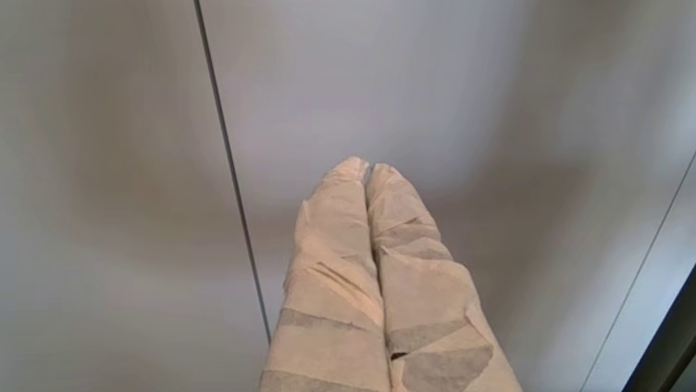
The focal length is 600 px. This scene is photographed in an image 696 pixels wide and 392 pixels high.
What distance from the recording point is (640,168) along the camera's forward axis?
0.62m

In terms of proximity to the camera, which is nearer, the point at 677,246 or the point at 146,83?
the point at 146,83

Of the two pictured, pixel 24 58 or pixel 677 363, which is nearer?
pixel 24 58

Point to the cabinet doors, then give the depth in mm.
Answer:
(459, 15), 480 mm

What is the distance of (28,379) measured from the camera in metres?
0.76

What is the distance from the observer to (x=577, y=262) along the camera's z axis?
714 mm

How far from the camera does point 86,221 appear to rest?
581 millimetres

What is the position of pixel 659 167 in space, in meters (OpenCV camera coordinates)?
(0.310, -0.028, 0.620)

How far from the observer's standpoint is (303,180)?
57.8cm

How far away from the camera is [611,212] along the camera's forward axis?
661mm

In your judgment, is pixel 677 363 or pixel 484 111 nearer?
pixel 484 111

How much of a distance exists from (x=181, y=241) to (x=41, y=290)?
0.18 metres

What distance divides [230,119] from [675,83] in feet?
1.29

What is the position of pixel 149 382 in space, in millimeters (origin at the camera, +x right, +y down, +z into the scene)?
(-274, 256, 800)

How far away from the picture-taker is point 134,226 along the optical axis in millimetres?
593

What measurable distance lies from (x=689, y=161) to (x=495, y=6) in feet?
0.95

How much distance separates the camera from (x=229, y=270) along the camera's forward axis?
0.66 meters

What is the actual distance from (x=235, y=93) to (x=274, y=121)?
0.144 feet
